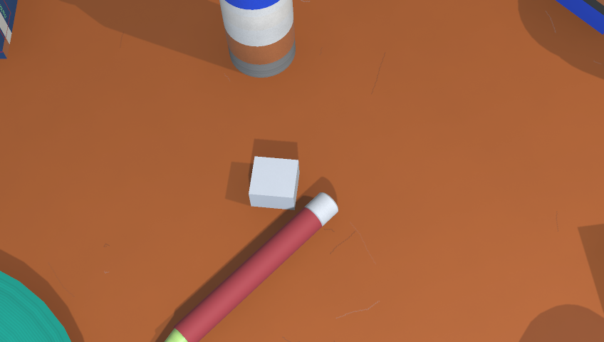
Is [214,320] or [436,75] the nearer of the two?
[214,320]

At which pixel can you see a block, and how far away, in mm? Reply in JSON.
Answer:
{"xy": [274, 183], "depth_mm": 516}

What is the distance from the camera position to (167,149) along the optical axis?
0.55 metres

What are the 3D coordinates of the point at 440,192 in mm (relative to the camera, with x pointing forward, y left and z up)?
(528, -84, -13)

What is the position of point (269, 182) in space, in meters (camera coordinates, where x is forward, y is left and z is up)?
(0.516, 0.019, -0.007)

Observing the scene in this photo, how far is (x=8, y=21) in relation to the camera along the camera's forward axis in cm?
59.0

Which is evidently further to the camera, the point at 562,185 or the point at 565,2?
the point at 565,2

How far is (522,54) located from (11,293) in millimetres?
354

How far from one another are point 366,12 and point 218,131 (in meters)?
0.14

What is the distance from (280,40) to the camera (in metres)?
0.54

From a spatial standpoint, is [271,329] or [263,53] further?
[263,53]

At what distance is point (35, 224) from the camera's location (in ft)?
1.73

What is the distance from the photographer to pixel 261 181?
1.695ft

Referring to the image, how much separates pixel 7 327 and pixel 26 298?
0.02 metres

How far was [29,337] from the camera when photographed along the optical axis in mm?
481

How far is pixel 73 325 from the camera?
0.50 metres

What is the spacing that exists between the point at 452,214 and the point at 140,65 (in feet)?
0.75

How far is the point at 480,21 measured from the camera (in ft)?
1.93
